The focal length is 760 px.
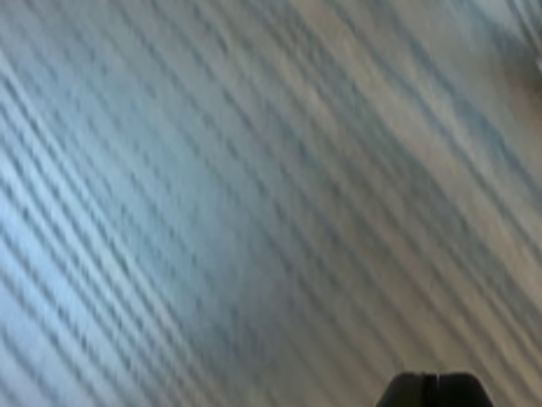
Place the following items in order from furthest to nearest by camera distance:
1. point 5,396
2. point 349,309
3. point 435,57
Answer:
1. point 5,396
2. point 349,309
3. point 435,57

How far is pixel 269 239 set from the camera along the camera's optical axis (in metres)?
0.211

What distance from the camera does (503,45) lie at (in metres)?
0.187

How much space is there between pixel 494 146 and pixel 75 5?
114mm

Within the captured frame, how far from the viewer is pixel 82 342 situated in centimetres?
22.7

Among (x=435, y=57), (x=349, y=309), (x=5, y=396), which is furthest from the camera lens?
(x=5, y=396)

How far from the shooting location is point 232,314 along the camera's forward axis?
218 mm

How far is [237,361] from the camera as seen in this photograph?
222mm

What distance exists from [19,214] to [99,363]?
4.7 centimetres

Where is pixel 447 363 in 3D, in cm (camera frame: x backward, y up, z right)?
(-21.2, -4.5, 5.0)

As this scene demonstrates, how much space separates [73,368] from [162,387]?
2.5 cm

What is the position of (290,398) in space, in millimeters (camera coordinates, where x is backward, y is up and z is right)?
(-222, -55, 7)

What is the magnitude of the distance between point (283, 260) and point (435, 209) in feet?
0.143

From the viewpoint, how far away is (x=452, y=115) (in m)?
0.194

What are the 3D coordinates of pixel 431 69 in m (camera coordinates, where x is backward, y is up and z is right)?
(-0.192, 0.035, 0.042)

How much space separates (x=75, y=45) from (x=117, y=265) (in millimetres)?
60

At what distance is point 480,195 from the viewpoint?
198 mm

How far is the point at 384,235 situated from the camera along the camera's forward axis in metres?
0.205

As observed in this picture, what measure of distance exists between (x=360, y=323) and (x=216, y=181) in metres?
0.056

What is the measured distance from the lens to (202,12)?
0.198m

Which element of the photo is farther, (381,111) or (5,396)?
(5,396)

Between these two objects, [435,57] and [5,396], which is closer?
[435,57]
